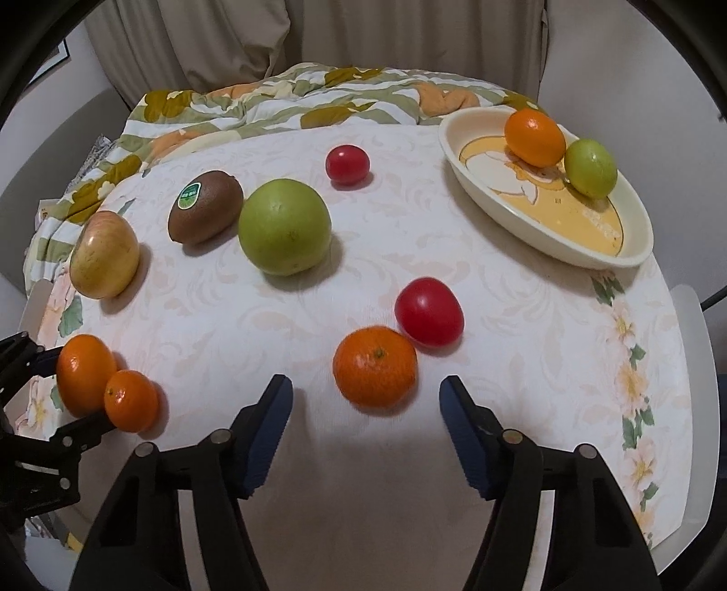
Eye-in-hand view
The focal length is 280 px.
Q: What's the distance from my viewpoint to the small mandarin located at (375,366)? Use millimeters. Roughly is fine. Return JSON.
A: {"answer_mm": 104}
Q: How much distance separates the camera from the spot at (211,277)? Use millimeters. Roughly is fine. Return JSON.
A: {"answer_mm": 164}
Q: So which is further, the spot at (519,383) or the spot at (365,278)? Return JSON.
A: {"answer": "spot at (365,278)"}
